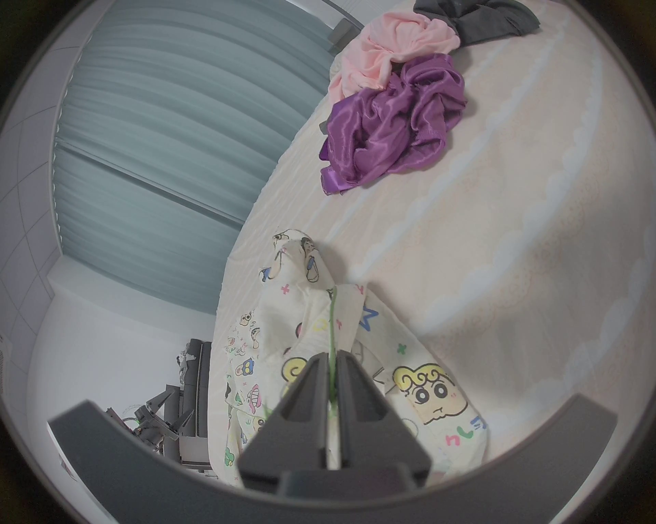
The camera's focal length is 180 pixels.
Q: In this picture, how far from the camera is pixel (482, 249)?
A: 8.6 centimetres
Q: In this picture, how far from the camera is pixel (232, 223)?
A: 148.0 centimetres
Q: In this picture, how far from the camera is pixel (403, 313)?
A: 11.8 centimetres
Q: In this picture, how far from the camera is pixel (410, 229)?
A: 13.6 centimetres
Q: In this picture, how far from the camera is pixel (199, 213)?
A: 130.8 centimetres
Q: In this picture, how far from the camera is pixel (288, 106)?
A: 97.8 centimetres
